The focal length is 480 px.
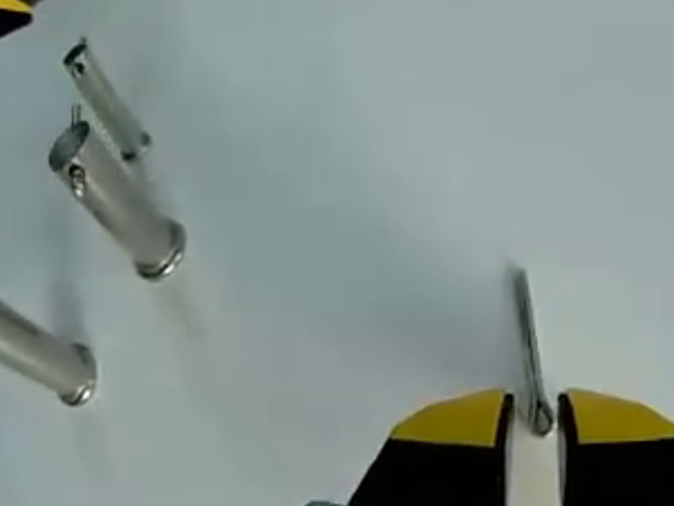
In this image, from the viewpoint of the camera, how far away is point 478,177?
16.6cm

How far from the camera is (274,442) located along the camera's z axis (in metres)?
0.142

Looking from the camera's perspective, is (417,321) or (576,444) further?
(417,321)

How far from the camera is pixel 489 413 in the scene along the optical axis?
0.312ft

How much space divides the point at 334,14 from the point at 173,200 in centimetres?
13.5

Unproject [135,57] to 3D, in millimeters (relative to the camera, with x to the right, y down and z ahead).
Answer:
(-145, -118, 282)

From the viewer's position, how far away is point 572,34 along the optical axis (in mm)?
192

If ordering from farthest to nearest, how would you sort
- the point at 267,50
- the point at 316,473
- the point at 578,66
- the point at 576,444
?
1. the point at 267,50
2. the point at 578,66
3. the point at 316,473
4. the point at 576,444

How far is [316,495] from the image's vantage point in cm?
13.0

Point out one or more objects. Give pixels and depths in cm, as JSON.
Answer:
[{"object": "cotter pin", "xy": [527, 332], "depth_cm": 13.5}]

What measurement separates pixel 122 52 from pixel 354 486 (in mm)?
301

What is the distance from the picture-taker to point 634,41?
0.592ft

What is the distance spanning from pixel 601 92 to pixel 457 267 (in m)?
0.103

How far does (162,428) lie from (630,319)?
162 mm

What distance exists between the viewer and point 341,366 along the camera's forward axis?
0.147 m

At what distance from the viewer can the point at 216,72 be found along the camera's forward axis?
0.243 meters

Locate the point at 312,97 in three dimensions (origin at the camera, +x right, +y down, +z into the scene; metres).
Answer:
(-0.014, -0.069, 0.211)

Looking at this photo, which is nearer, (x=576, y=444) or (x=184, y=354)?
(x=576, y=444)
